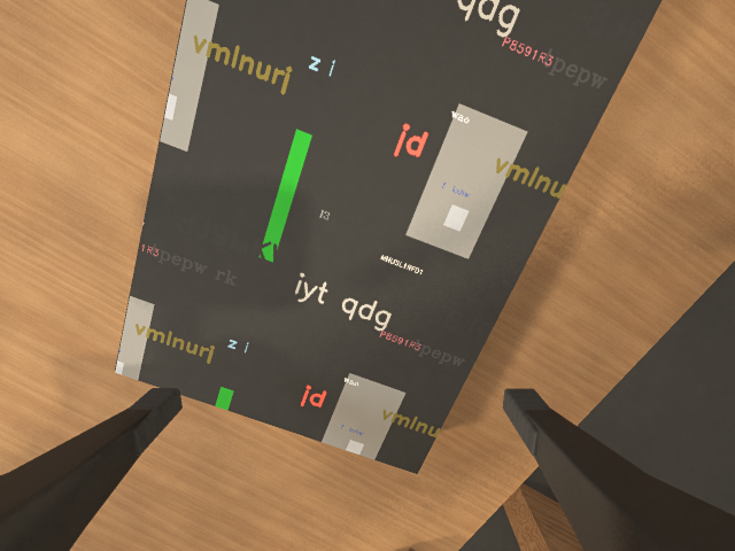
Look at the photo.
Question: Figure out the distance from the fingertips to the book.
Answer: 7.2 centimetres

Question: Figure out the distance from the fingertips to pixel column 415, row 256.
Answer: 6.1 centimetres

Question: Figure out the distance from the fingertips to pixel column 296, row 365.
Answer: 4.4 centimetres

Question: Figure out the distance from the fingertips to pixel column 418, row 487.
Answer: 11.6 centimetres

